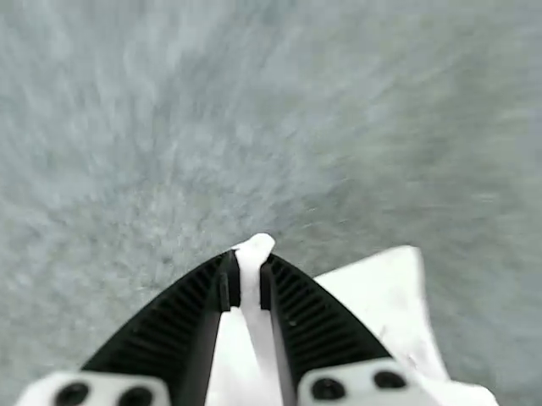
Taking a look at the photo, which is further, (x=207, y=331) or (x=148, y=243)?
(x=148, y=243)

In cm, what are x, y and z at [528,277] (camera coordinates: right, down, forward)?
(14.4, 4.3, 20.8)

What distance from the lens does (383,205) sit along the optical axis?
0.631 ft

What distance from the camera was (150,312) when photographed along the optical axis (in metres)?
0.097

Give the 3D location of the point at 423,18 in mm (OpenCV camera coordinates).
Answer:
(71, -78, 167)

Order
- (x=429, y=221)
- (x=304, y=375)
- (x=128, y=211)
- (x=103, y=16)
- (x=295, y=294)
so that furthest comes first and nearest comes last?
(x=429, y=221), (x=128, y=211), (x=103, y=16), (x=295, y=294), (x=304, y=375)

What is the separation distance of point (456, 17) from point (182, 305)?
166 mm

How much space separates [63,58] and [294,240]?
12.6 cm

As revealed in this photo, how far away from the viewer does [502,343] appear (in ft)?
0.713

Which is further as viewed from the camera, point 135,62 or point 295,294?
point 135,62

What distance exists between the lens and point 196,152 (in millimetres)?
170

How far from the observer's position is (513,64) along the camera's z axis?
0.588ft

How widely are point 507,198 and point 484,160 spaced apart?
0.080 ft

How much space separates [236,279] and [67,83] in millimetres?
105

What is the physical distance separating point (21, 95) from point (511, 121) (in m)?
0.218

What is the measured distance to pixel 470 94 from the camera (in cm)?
18.1

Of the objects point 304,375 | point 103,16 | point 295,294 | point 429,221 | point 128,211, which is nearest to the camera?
point 304,375

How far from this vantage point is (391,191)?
0.191 metres

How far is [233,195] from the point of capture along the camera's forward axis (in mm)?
178

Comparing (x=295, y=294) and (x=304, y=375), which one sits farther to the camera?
(x=295, y=294)

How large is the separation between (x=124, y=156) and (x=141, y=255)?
0.154 ft

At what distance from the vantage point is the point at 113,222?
0.173 m

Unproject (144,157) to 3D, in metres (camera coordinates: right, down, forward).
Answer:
(-0.050, -0.017, 0.167)
